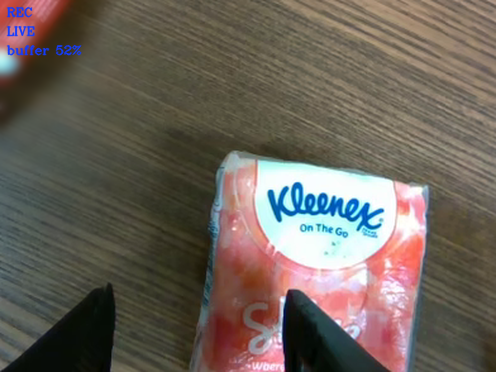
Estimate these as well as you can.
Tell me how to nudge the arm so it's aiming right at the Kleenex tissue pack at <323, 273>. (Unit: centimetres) 3.1cm to the right, 0.4cm up
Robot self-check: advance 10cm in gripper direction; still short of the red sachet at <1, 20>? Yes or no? no
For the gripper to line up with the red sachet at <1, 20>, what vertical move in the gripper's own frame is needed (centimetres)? 5.9cm up
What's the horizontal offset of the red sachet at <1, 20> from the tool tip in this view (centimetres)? 5.5cm to the left
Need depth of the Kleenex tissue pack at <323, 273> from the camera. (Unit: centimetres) approximately 10.0cm
